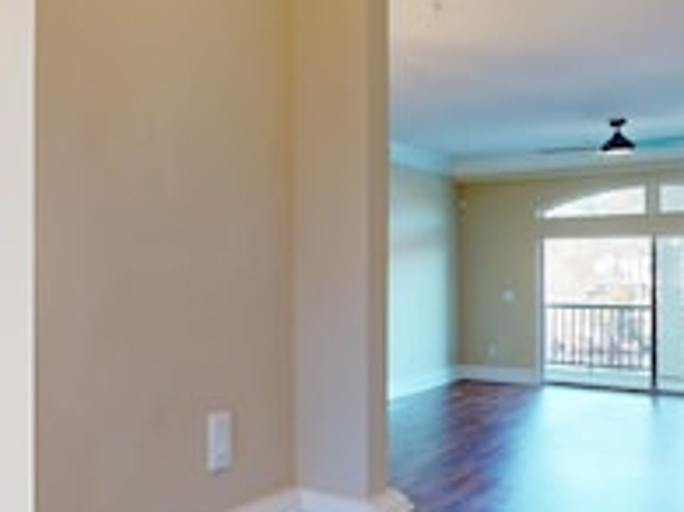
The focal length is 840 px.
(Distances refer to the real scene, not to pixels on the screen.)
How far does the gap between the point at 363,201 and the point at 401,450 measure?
530cm

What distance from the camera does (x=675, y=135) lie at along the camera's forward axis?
32.2 ft

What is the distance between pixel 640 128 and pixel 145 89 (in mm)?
8084

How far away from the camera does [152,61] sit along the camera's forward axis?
1.73 metres

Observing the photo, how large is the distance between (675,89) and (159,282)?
6.44 metres

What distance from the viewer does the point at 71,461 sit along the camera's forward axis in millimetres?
1511

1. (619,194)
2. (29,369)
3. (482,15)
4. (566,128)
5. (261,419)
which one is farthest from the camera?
(619,194)

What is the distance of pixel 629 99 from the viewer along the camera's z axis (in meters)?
7.75

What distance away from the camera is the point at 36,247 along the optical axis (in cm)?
143

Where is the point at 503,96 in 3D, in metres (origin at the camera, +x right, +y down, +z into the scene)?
(1.07, -1.23, 7.32)

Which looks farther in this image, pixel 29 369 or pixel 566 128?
pixel 566 128

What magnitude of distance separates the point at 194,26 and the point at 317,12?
17.0 inches

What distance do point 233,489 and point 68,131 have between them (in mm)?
934

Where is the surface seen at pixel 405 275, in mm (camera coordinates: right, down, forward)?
(523, 219, 10241)

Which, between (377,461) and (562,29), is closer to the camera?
(377,461)

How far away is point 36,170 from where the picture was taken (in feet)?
4.69

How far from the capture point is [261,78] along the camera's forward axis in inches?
82.1

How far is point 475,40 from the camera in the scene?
557 cm

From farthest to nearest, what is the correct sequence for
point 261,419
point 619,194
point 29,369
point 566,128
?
point 619,194, point 566,128, point 261,419, point 29,369

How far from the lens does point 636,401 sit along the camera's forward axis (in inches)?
410

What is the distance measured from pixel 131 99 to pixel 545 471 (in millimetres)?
5687

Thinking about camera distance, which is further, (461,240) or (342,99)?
(461,240)

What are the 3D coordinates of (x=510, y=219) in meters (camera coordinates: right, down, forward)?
(1.79, -0.45, 11.68)
